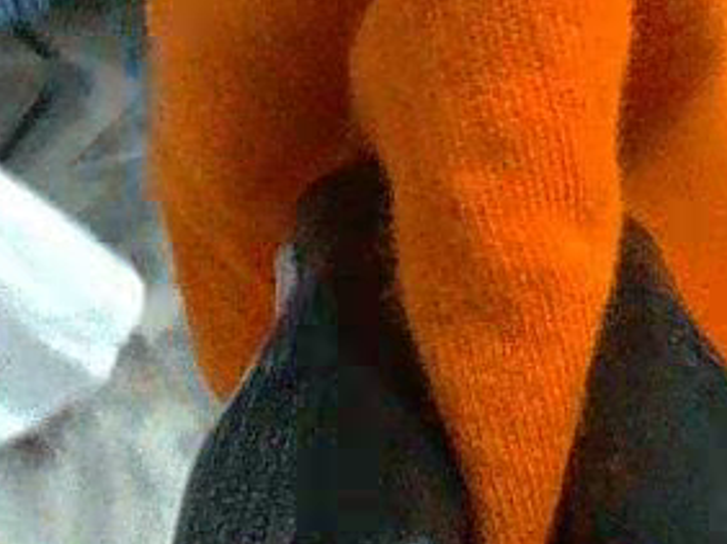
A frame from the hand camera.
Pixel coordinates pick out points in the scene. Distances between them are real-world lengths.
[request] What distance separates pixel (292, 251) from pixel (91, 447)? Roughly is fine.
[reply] Approx. 1024 mm
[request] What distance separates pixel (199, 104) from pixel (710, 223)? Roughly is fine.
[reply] Approx. 49 mm
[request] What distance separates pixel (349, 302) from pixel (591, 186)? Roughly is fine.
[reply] Approx. 16 mm
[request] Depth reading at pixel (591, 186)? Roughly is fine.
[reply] Approx. 62 mm
